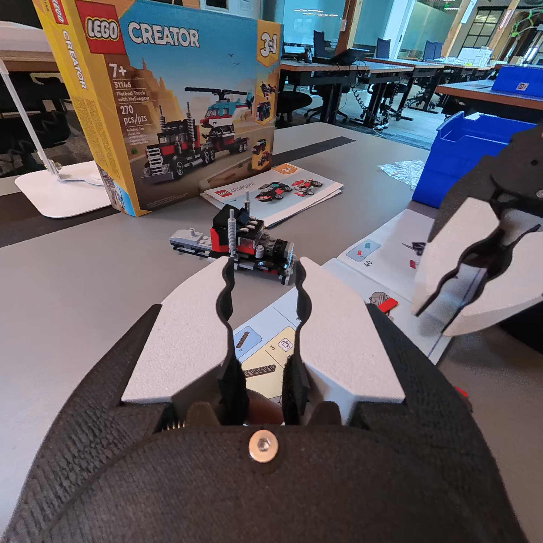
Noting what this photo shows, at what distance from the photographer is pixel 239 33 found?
29.3 cm

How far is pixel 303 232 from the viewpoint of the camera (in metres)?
0.315

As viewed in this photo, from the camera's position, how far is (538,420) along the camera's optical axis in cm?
16.7

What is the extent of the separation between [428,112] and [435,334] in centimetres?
651.5

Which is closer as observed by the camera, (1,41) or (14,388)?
(14,388)

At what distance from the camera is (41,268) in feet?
0.753

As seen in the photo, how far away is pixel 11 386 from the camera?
0.151 metres

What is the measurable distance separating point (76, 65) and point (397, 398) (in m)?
0.329

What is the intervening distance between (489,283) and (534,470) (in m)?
0.112

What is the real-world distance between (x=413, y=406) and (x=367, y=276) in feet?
0.694

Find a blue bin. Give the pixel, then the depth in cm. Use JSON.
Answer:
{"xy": [466, 157], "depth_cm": 33.3}

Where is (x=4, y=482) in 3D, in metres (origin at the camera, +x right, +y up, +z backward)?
(-0.137, -0.108, -0.118)

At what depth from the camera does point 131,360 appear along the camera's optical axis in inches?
2.75

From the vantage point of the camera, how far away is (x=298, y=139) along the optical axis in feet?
2.078

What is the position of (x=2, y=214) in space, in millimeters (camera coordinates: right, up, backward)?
(-324, 68, -287)

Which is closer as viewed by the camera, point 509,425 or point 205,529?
point 205,529

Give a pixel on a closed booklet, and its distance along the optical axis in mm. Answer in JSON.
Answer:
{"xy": [274, 188], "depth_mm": 398}

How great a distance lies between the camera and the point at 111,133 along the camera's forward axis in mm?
245

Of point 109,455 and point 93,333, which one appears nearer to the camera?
point 109,455
